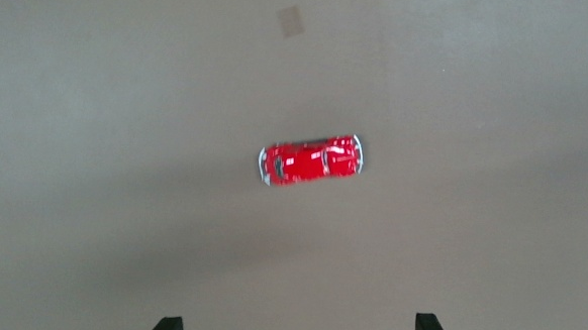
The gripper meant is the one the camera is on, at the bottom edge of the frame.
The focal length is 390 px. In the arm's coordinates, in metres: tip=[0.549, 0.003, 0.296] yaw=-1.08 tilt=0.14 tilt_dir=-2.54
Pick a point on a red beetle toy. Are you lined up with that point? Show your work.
Red beetle toy: pixel (310, 159)
Spot straight below the gripper: (312, 175)
Error right in the image ~ -0.002 m
Error up in the image ~ 0.017 m
Image right, in the arm's axes = (cos(yaw), sin(yaw)) = (cos(-1.08), sin(-1.08)) = (0.471, -0.882)
Image up, in the arm's axes = (-sin(yaw), cos(yaw)) = (0.882, 0.471)
Move = error right * image right + error up * image up = -0.002 * (0.471, -0.882) + 0.017 * (0.882, 0.471) = (0.014, 0.010) m
Target = tip + move = (0.549, 0.003) + (0.014, 0.010) = (0.563, 0.013) m
Length of the move = sqrt(0.014**2 + 0.010**2) = 0.017 m
Lined up (within 0.02 m)? 0.017 < 0.02, so yes
